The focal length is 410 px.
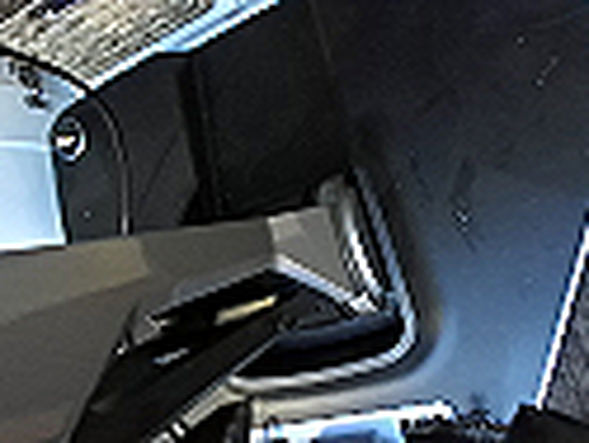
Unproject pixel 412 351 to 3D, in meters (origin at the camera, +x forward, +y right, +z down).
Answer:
(0.374, 0.109, 0.120)

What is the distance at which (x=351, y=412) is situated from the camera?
0.391 m

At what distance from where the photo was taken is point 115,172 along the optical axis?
53.7 centimetres

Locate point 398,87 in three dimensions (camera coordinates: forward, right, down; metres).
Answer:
(0.396, 0.101, -0.131)

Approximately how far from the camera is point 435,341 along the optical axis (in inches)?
14.44

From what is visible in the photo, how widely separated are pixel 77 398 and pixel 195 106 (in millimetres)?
448

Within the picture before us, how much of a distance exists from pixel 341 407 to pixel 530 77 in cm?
34.8

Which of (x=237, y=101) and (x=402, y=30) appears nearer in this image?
(x=402, y=30)

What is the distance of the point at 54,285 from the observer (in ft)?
0.410

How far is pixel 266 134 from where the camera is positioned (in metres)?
0.486

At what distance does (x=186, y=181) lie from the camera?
49.2 centimetres

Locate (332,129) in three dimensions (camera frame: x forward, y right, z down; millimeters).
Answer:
(450, 42, -101)

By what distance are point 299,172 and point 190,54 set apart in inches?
9.00

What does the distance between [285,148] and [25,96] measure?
1.673 feet

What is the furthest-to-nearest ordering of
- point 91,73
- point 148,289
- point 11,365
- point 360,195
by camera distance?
point 91,73
point 360,195
point 148,289
point 11,365

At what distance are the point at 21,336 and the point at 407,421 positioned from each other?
0.352m

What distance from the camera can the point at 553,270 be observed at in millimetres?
333

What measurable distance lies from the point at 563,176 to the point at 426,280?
0.144m

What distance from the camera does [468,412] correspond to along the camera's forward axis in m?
0.354

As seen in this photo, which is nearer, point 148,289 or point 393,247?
point 148,289

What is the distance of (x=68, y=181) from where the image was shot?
571mm

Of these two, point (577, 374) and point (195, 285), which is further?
point (577, 374)

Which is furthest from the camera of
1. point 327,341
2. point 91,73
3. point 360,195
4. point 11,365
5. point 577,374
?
point 91,73
